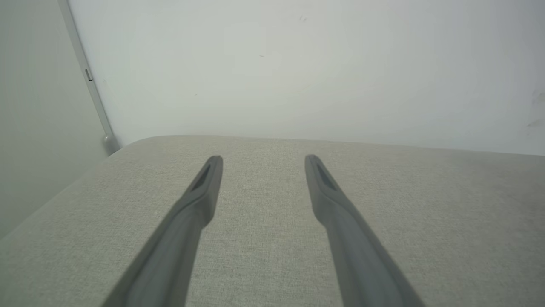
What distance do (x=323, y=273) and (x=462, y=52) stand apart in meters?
0.682

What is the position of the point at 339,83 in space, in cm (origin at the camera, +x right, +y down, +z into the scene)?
(19.4, -18.2, 60.8)

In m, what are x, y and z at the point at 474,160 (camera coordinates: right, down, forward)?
(0.407, 0.031, 0.406)

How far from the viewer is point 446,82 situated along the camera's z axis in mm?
578

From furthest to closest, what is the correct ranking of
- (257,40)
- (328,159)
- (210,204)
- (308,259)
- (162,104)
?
(162,104), (257,40), (328,159), (308,259), (210,204)

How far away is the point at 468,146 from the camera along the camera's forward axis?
2.166 ft

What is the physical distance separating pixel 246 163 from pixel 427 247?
0.281m

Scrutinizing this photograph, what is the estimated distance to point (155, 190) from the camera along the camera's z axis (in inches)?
12.21

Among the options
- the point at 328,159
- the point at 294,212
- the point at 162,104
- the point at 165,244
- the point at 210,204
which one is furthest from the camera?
the point at 162,104

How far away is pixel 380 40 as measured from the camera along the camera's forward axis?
54.7 cm

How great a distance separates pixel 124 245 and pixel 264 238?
0.524 ft

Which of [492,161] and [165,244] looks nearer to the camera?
[165,244]

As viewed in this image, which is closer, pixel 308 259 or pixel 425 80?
pixel 308 259

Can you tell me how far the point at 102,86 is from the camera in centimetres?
69.0

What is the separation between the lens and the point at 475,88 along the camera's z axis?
0.577 m

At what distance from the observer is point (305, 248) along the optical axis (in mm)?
231

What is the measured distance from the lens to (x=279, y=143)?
467mm

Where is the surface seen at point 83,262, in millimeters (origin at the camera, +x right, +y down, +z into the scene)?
(-205, 125, 212)

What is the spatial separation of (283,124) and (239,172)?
361 mm

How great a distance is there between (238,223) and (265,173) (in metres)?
0.110

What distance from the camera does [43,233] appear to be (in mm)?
246

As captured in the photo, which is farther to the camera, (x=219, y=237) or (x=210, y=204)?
(x=219, y=237)

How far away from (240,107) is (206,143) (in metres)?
0.247
